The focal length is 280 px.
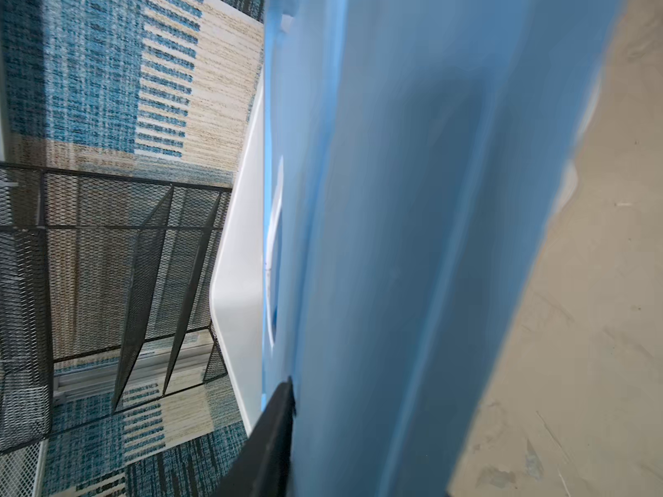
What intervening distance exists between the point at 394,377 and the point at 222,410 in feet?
2.035

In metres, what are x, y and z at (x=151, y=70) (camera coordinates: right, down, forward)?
(-0.236, -0.219, 0.360)

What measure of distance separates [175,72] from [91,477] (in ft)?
1.958

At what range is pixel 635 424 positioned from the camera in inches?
7.54

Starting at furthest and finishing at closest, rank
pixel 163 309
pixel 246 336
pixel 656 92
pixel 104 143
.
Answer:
pixel 163 309 → pixel 104 143 → pixel 246 336 → pixel 656 92

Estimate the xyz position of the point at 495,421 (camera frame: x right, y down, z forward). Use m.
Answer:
(0.150, 0.147, 0.258)

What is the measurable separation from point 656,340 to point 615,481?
0.099m

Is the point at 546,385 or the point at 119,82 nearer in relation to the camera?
the point at 546,385

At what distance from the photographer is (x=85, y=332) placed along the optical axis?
50.7 centimetres

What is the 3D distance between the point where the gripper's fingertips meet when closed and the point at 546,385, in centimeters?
22.7

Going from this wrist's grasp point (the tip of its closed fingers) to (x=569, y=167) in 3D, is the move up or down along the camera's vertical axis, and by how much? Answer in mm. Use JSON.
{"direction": "up", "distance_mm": 107}

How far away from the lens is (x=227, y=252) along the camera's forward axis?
32.4 cm

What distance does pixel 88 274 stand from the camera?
458mm

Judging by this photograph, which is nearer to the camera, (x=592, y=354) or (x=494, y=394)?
(x=592, y=354)

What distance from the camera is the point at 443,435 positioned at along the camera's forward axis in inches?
6.59

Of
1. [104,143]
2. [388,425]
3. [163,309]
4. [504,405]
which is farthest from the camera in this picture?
[163,309]

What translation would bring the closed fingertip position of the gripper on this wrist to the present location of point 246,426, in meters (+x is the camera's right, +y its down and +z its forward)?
(-0.073, 0.095, 0.149)

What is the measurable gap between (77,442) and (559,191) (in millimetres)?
752

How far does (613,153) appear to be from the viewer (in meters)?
0.197

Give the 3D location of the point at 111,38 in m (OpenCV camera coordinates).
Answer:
(-0.261, -0.233, 0.324)

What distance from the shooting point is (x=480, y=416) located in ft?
0.878

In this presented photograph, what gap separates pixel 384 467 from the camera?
0.272 feet

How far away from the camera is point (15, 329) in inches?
15.90

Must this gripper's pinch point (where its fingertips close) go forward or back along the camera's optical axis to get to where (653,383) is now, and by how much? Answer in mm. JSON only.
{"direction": "forward", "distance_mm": 89}

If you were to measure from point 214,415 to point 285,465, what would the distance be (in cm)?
62.8

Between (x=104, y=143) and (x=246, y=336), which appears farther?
(x=104, y=143)

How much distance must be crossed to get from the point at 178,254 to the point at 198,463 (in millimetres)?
359
